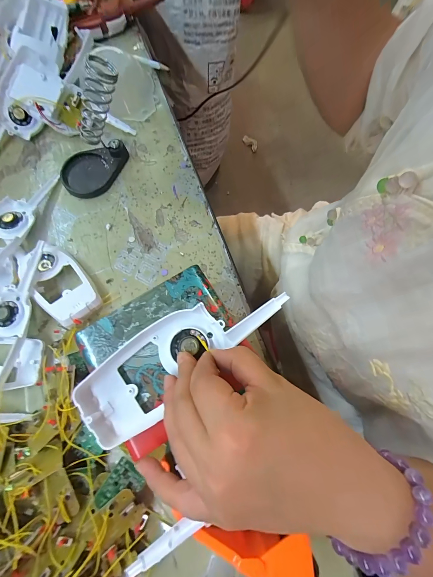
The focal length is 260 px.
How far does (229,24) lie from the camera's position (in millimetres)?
626

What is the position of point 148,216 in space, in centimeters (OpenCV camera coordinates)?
(-8.8, -9.3, 33.7)

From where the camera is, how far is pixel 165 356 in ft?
0.660

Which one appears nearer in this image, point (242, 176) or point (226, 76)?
point (226, 76)

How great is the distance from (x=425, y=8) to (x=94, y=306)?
39.9 cm

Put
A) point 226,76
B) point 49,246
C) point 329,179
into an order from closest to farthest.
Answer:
1. point 49,246
2. point 226,76
3. point 329,179

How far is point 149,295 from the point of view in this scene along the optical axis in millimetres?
215

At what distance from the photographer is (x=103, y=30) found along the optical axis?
40.0 centimetres

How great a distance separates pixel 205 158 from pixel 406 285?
898 mm

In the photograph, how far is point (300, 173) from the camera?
44.86 inches

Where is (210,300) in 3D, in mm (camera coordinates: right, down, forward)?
(-5, 10, 216)

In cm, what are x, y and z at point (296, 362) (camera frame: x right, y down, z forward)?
(11.5, 10.6, 37.5)

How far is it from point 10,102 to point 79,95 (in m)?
0.092

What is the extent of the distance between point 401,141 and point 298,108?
48.03 inches

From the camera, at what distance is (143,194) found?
0.345m

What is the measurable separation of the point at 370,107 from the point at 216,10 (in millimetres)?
579

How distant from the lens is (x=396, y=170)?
0.626ft

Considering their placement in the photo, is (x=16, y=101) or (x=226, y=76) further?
(x=226, y=76)

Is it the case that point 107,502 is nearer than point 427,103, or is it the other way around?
point 427,103

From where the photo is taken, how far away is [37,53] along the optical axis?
355 millimetres

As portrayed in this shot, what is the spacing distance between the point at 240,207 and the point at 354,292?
97.6cm

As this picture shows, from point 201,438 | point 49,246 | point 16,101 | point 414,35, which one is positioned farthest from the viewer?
point 16,101

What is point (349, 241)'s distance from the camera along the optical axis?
22.3 centimetres
